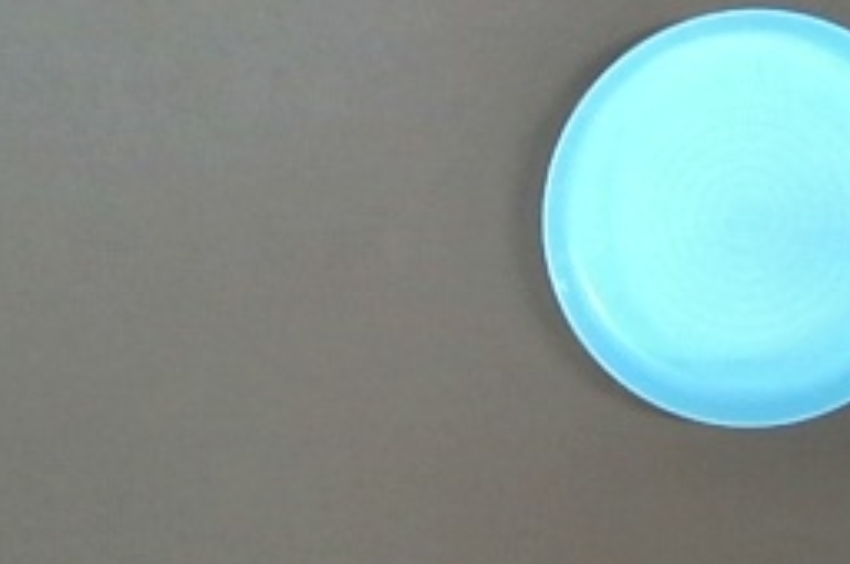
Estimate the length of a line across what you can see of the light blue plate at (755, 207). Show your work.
Actual size ≈ 18.6 cm
Edge pixels: (753, 11), (753, 426)
Apparent size = 426 − 11 = 415 px
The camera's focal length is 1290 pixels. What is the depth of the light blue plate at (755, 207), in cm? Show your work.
Depth = focal length × actual size / apparent size = 1290 × 18.6 / 415 = 57.8 cm
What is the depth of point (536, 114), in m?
0.584
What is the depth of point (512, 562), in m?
0.606
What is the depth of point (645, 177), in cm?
58.3
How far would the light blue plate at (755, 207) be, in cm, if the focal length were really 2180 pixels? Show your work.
Depth = focal length × actual size / apparent size = 2180 × 18.6 / 415 = 97.7 cm
